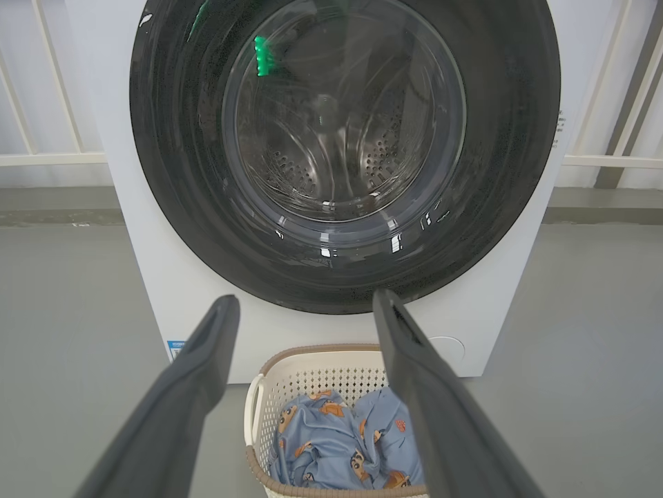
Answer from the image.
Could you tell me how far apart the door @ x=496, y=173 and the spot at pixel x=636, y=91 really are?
1365 millimeters.
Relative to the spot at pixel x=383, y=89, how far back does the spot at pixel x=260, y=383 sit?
66 millimeters.
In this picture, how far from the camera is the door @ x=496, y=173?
424 millimeters.
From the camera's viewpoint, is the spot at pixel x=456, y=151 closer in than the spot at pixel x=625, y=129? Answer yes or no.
Yes.
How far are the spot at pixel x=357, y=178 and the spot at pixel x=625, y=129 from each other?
1454 millimeters.
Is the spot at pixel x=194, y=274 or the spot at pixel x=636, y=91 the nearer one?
The spot at pixel x=194, y=274.
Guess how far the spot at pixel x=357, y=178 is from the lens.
496 millimeters.
